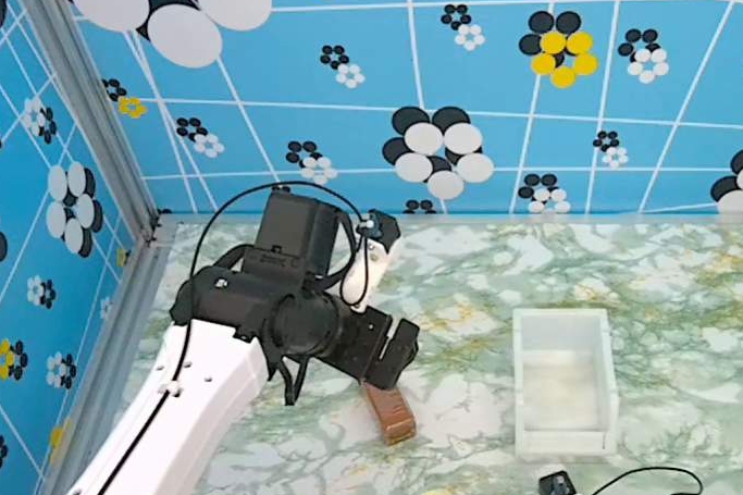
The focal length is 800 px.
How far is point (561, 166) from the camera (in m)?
1.21
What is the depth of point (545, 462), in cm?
97.3
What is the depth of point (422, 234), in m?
1.21
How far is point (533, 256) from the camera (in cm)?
118.7
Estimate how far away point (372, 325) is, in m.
0.72
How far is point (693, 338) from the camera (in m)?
1.09
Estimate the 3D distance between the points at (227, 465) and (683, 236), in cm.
72.1
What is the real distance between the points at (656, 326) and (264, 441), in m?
0.54
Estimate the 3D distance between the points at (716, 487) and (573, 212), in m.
0.50
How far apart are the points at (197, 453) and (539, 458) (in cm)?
54.0
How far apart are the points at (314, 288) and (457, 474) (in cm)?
37.7
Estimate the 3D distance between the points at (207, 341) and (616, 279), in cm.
72.9
